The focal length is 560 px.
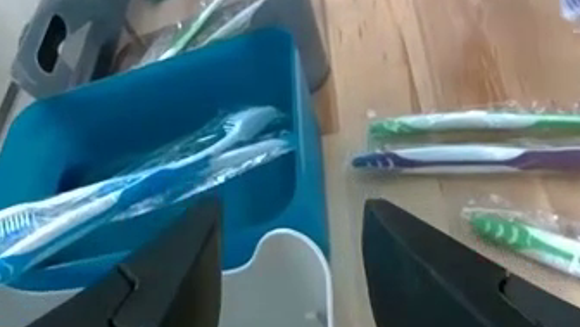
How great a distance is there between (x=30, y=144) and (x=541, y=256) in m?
0.287

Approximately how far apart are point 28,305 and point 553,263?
237 mm

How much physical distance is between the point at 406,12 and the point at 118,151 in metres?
0.218

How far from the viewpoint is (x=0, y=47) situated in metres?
2.474

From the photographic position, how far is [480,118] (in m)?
0.292

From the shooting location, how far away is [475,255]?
0.272ft

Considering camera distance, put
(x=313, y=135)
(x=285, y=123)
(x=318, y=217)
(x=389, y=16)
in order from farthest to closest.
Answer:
(x=389, y=16)
(x=285, y=123)
(x=313, y=135)
(x=318, y=217)

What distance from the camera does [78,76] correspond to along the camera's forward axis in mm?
407

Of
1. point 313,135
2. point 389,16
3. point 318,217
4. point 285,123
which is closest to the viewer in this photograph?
point 318,217

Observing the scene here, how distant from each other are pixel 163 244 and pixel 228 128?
0.787 feet

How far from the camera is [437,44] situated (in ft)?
1.143

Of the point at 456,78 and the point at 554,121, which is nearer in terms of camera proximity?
the point at 554,121

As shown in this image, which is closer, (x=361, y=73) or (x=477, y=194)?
(x=477, y=194)

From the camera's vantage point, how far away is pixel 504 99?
30.6 centimetres

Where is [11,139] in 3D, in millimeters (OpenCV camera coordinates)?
(-168, -14, 323)

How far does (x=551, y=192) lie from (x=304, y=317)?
0.414 feet

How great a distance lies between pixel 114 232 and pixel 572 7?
286 mm

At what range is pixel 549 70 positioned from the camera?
0.307 metres

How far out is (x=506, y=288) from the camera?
0.246 feet

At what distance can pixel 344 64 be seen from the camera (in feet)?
1.201

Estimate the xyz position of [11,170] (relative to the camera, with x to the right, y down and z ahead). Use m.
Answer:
(-0.164, 0.004, 0.316)

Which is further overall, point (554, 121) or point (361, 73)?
point (361, 73)

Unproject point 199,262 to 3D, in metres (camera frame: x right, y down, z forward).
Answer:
(-0.014, 0.015, 0.083)
